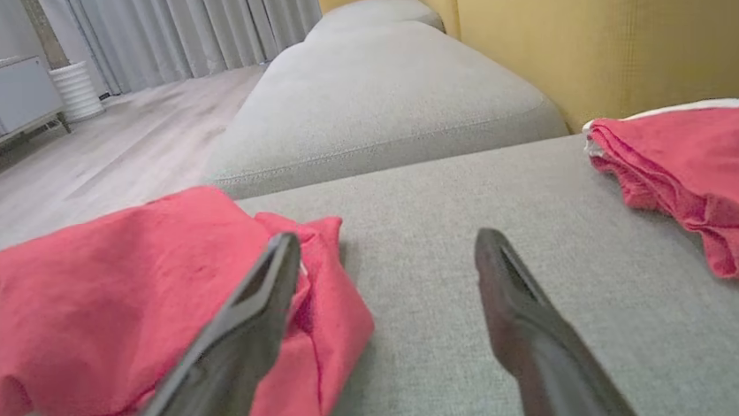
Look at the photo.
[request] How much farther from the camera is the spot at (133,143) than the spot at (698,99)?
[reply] 168.3 centimetres, approximately.
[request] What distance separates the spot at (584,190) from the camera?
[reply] It's roughly 31.3 centimetres from the lens.
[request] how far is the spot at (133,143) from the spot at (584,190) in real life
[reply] About 232.2 centimetres apart.
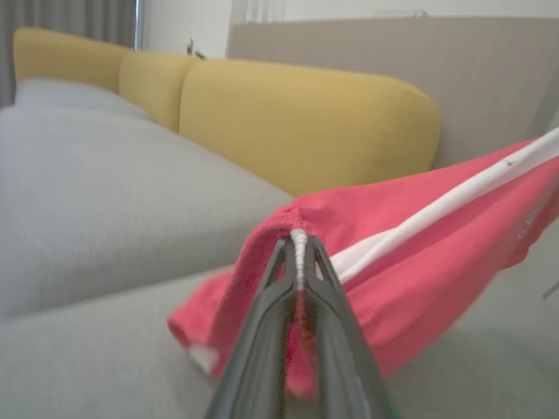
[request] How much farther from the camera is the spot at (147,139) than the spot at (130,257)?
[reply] 48.4 centimetres, approximately.
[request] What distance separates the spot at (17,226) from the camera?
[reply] It's roughly 39.7 centimetres from the lens.
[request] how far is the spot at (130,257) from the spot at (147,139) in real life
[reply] About 59.0 centimetres apart.
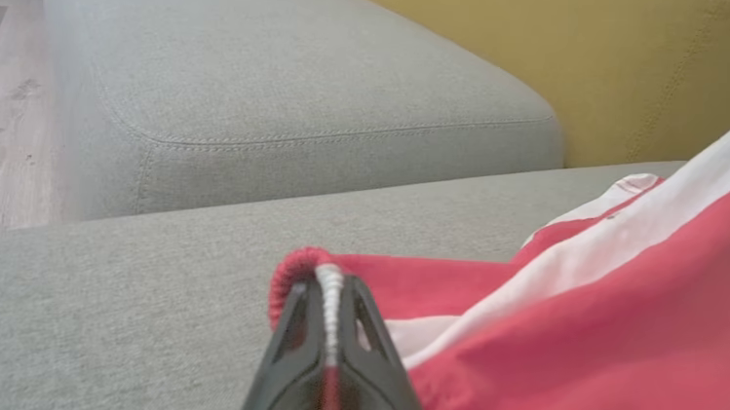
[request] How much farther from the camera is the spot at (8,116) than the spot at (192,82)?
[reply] 58.9 centimetres, approximately.
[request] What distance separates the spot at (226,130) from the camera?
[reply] It's roughly 40.3 centimetres from the lens.
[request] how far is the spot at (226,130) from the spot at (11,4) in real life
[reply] About 188.5 centimetres apart.
